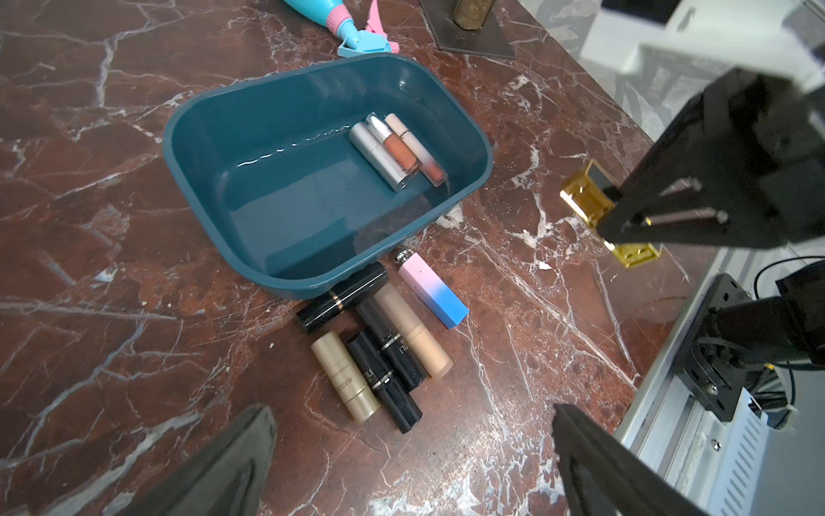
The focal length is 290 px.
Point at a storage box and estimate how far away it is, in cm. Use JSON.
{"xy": [268, 201], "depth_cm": 26.2}
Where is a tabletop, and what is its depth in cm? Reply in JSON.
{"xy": [112, 223], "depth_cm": 22.2}
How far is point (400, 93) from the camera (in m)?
0.321
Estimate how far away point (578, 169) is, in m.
0.423
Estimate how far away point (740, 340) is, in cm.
32.5
